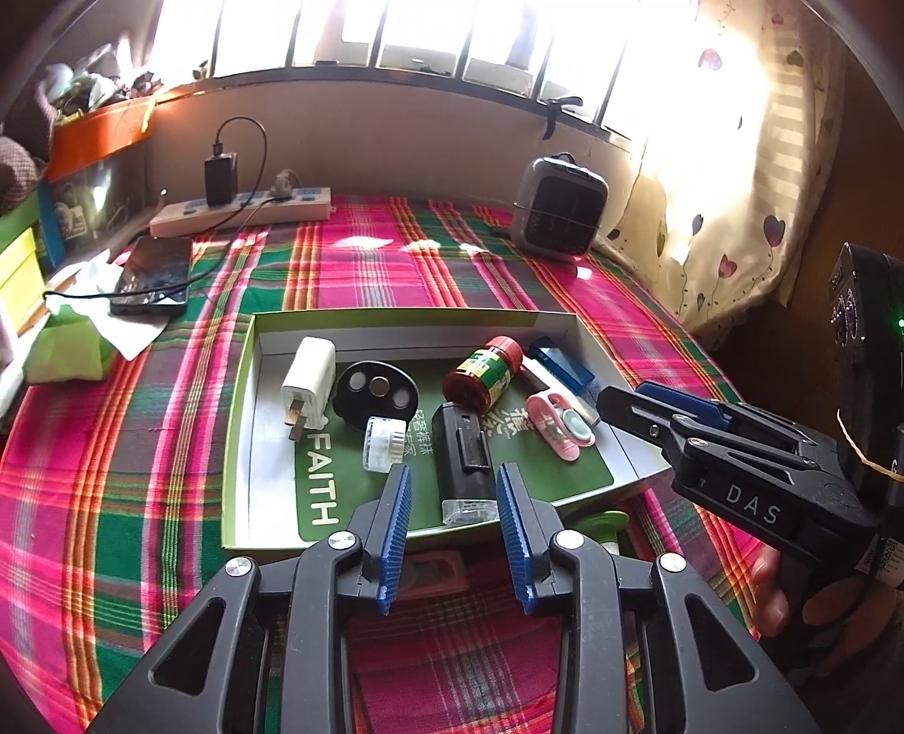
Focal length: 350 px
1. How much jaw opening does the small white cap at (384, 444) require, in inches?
0.8 inches
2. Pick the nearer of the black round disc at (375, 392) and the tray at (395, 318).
The black round disc
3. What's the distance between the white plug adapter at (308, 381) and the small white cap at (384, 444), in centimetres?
5.0 centimetres
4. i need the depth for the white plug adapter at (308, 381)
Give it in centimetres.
16.4 centimetres
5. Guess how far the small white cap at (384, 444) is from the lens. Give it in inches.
6.3 inches
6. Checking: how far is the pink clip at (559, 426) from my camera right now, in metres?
0.203 metres
